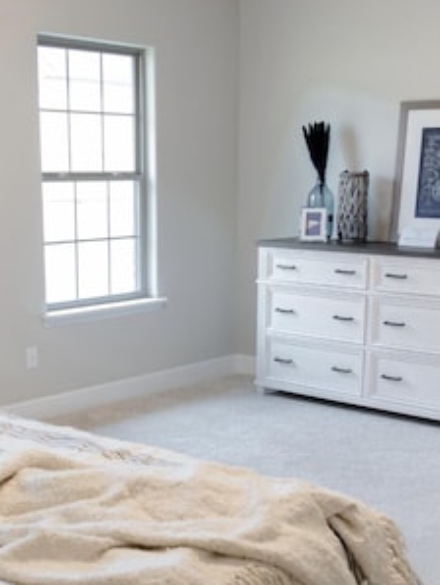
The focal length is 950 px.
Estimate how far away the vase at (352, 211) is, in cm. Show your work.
Edge pixels: (353, 170), (351, 243)
Physical span ~ 38.1 cm
Apparent span = sqrt((353 - 351)**2 + (243 - 170)**2) = 73 px
Depth = focal length * physical span / apparent span = 950 * 38.1 / 73 = 495.8 cm
